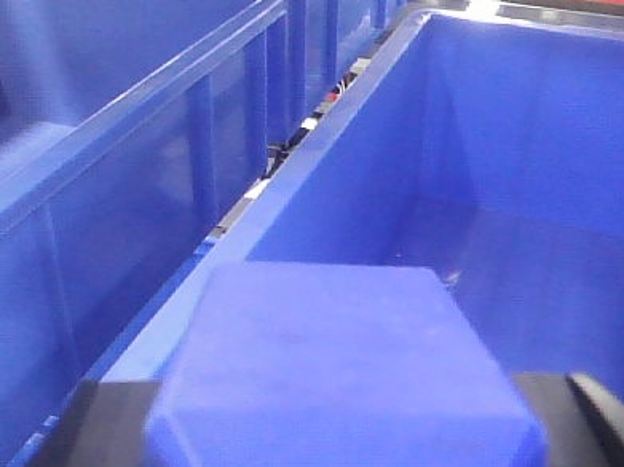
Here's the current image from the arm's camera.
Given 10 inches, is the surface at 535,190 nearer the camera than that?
No

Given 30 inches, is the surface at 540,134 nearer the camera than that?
Yes

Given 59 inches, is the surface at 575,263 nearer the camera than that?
Yes

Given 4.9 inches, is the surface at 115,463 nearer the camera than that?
Yes

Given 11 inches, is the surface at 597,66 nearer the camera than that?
No

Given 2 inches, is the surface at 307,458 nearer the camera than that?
No

